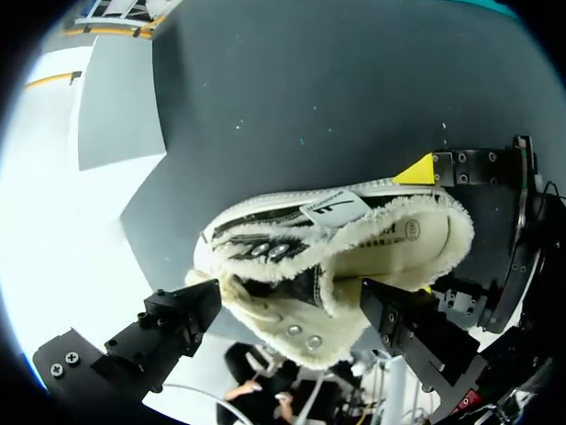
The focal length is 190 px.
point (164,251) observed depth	32.4 cm
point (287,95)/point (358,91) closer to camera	point (358,91)
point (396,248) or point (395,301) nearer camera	point (395,301)
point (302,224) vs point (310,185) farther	point (310,185)
